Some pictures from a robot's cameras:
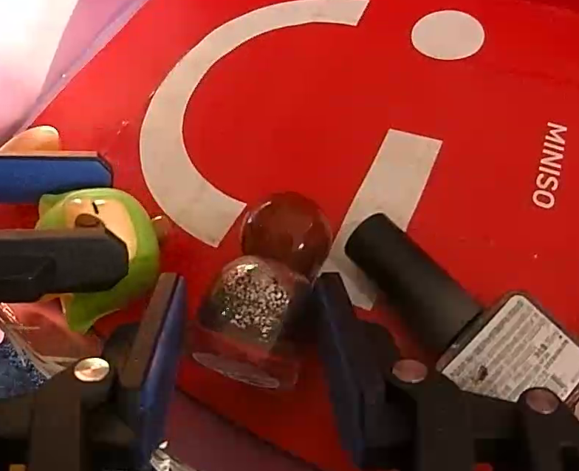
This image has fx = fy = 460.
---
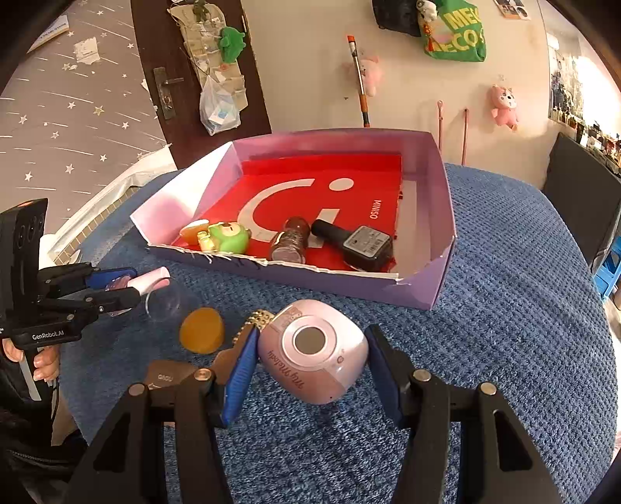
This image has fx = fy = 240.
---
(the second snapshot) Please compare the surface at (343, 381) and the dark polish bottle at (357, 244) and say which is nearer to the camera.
the surface at (343, 381)
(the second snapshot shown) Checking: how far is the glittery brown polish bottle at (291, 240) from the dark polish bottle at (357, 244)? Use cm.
5.3 centimetres
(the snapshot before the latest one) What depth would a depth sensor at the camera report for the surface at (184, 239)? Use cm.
15.6 centimetres
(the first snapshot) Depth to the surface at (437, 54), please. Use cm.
16.8 centimetres
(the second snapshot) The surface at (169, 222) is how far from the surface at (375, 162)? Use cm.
28.8 centimetres
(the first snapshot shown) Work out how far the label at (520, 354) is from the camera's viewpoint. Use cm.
9.5 centimetres
